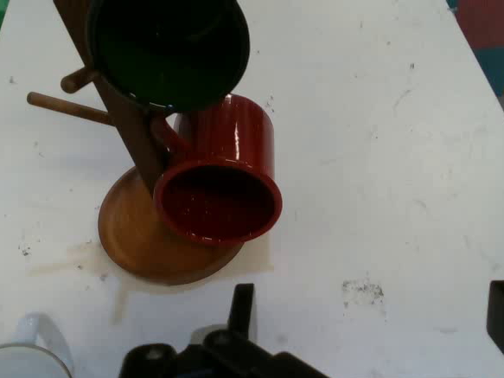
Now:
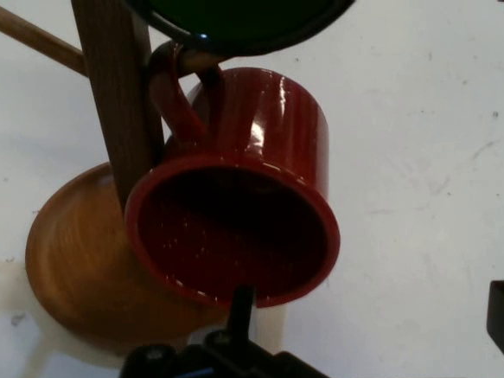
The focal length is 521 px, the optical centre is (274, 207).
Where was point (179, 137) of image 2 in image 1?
[174, 151]
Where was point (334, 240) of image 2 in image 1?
[277, 196]
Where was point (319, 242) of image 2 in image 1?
[271, 195]
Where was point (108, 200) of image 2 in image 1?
[141, 190]
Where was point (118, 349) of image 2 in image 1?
[169, 281]
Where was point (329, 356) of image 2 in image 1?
[300, 263]
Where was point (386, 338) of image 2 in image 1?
[336, 245]
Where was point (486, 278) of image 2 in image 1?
[402, 194]
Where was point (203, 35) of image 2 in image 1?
[170, 105]
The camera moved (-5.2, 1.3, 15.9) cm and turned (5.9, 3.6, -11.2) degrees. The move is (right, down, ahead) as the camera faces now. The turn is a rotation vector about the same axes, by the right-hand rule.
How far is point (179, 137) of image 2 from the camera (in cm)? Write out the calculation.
Match in image 1: (174, 151)
Lens distortion: small
Without the rotation = (174, 151) rotated by (-5.9, -3.6, 11.2) degrees = (148, 183)
Shift in y = 183 - 137 = 46 px
Pixels from centre = 183 - 207 = -24 px
Depth = (focal length × move down - pixels from centre × move ahead) / shift = (521 × 1.3 - (-24) × 15.9) / 46 = (677.3 - (-381.6)) / 46 = 1058.9 / 46 = 23.0 cm
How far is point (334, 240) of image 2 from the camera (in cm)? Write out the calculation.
Match in image 1: (277, 196)
Lens distortion: small
Without the rotation = (277, 196) rotated by (-5.9, -3.6, 11.2) degrees = (241, 247)
Shift in x = 241 - 334 = -93 px
Pixels from centre = 241 - 274 = -33 px
Depth = (focal length × move right - pixels from centre × move ahead) / shift = (521 × (-5.2) - (-33) × 15.9) / (-93) = (-2709.2 - (-524.7)) / (-93) = -2184.5 / (-93) = 23.5 cm
